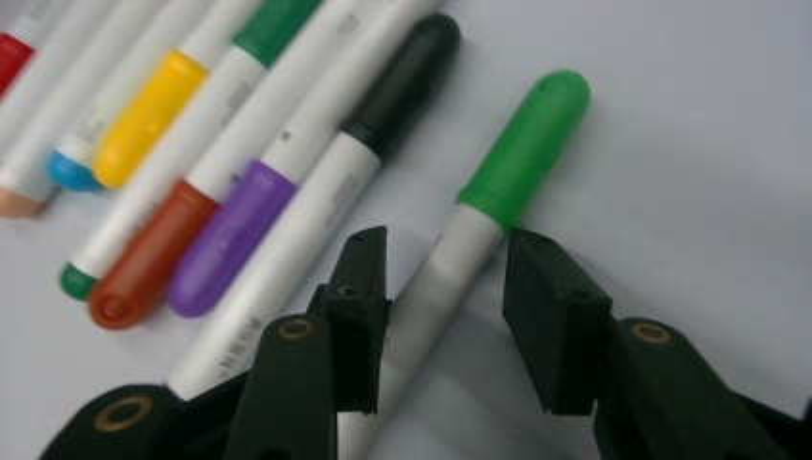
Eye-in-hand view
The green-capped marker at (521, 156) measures 0.6 inches across.
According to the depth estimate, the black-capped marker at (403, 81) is 4.6 inches from the camera.
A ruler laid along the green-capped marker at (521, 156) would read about 1.8 inches.
